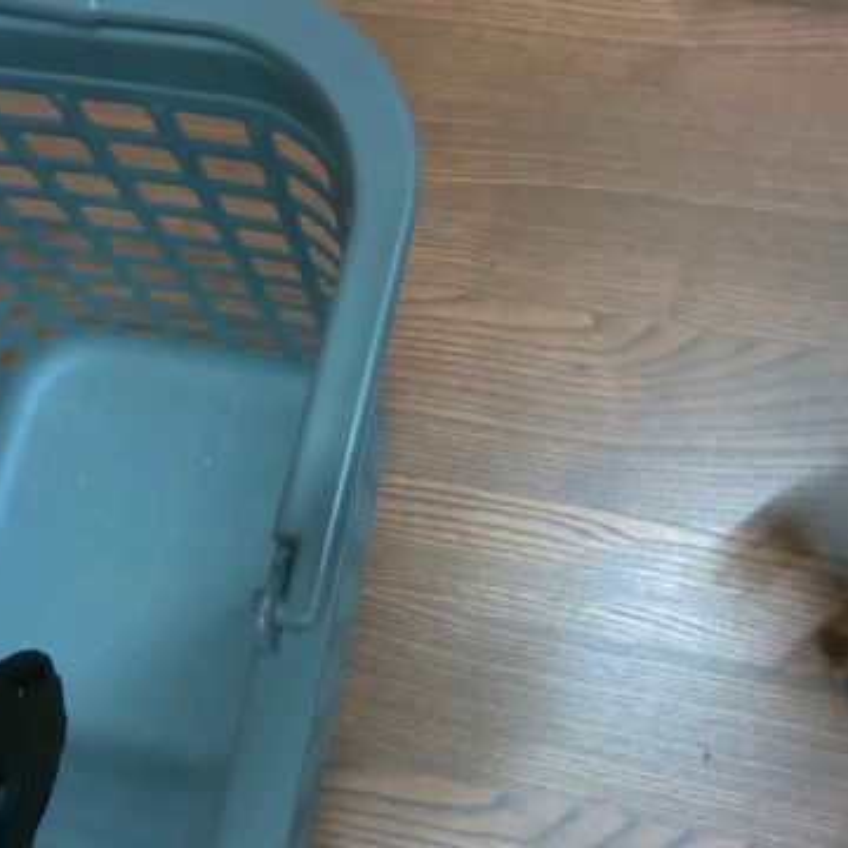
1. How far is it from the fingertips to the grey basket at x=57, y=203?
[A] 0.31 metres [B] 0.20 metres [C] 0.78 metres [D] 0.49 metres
A
